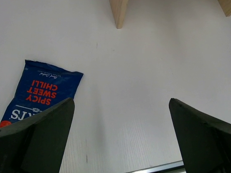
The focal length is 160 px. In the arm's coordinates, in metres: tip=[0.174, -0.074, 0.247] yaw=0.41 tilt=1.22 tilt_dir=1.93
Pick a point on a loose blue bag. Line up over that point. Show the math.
Loose blue bag: at (41, 91)
Where the gripper would land: (107, 126)
Offset right in the picture ≈ -0.150 m
Offset up in the picture ≈ 0.066 m
Picture right, in the arm's axes = (cos(yaw), sin(yaw)) = (cos(0.41), sin(0.41)) = (0.917, 0.399)
Picture up, in the arm's axes = (-sin(yaw), cos(yaw)) = (-0.399, 0.917)
Move = offset right × picture right + offset up × picture up = -0.150 × (0.917, 0.399) + 0.066 × (-0.399, 0.917) = (-0.164, 0.001) m
New position = tip + move = (0.174, -0.074) + (-0.164, 0.001) = (0.010, -0.073) m
Distance to move = √((-0.164)² + 0.001²) = 0.164 m
Already lined up (within 0.02 m)? 0.164 ≥ 0.02, so no
